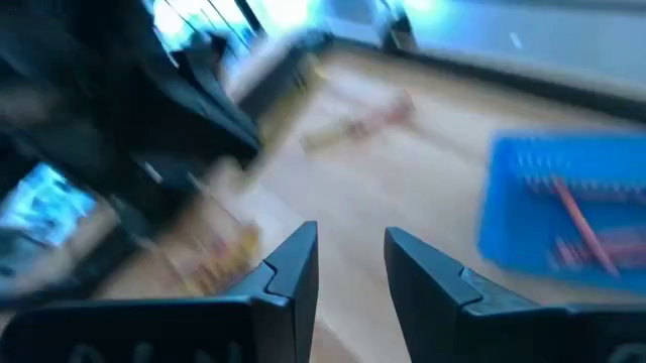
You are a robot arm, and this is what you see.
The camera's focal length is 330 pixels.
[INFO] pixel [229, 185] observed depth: 465 millimetres
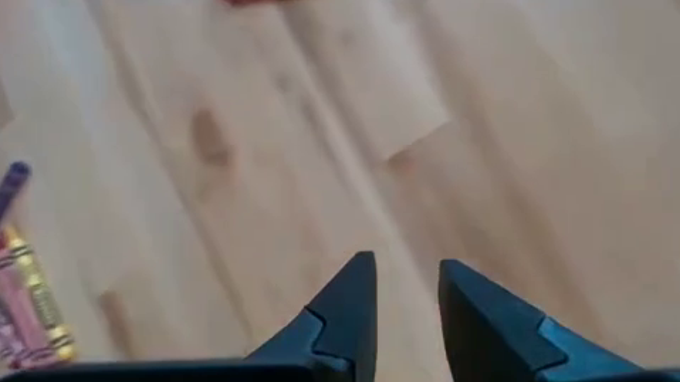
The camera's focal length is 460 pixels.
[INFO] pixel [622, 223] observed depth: 162 millimetres
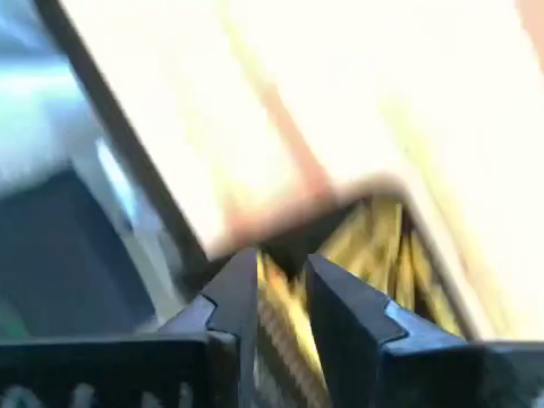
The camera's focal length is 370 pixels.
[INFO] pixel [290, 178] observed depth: 193 millimetres
